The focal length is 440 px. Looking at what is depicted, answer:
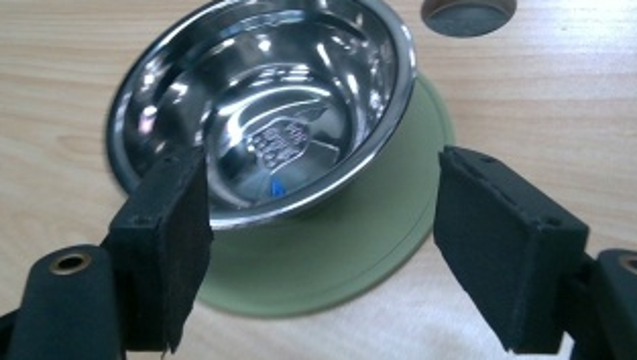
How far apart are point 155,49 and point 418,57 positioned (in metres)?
0.14

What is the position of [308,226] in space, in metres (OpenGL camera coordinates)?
(-0.005, -0.020, -0.195)

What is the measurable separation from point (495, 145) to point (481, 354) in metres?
0.09

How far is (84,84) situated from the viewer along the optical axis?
0.971 ft

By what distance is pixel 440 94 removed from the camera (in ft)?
0.73

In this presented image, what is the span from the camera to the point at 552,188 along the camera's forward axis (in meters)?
0.18

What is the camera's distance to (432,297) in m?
0.17

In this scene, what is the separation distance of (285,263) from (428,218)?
0.06m

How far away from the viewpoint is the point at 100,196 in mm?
237

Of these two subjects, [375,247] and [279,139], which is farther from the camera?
[279,139]

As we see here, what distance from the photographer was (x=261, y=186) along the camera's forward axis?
0.694 ft

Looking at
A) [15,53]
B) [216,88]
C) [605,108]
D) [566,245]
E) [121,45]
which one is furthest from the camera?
[15,53]

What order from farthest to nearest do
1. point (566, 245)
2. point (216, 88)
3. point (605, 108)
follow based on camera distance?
1. point (216, 88)
2. point (605, 108)
3. point (566, 245)

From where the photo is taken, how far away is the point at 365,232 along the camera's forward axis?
188 mm

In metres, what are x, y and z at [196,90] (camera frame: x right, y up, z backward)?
(-0.065, 0.048, -0.229)

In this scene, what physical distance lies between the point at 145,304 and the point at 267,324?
11.8 cm

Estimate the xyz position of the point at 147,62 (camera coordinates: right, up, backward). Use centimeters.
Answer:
(-8.5, 5.9, -21.1)

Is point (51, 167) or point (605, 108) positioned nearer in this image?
point (605, 108)

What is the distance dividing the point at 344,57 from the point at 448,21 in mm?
92

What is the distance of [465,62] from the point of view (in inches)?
9.01

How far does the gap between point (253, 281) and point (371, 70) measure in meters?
0.11

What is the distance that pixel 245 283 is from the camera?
0.617 feet

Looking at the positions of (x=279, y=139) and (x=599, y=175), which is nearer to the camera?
(x=599, y=175)
